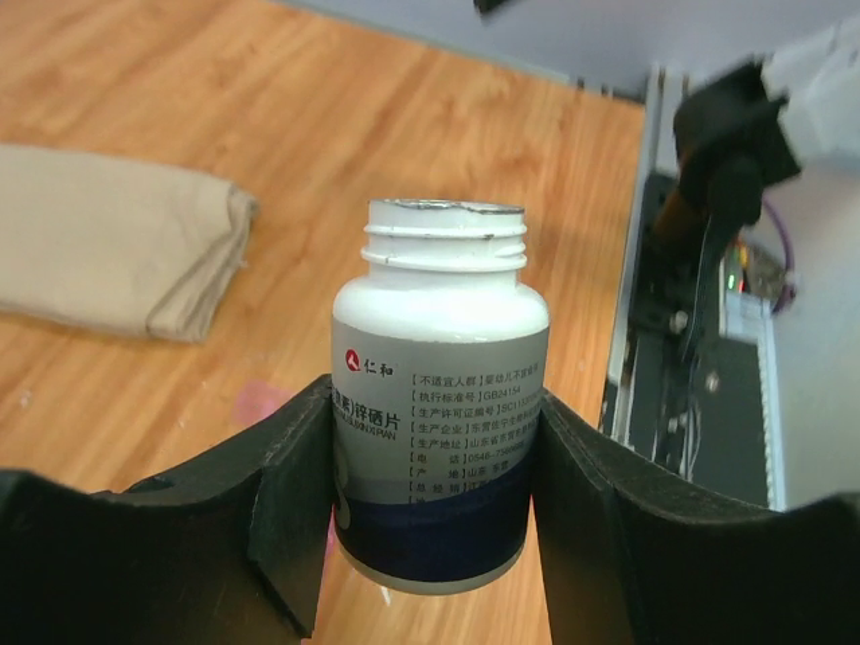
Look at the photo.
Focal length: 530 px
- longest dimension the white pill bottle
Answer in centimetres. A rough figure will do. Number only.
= 8
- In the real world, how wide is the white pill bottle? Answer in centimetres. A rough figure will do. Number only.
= 4
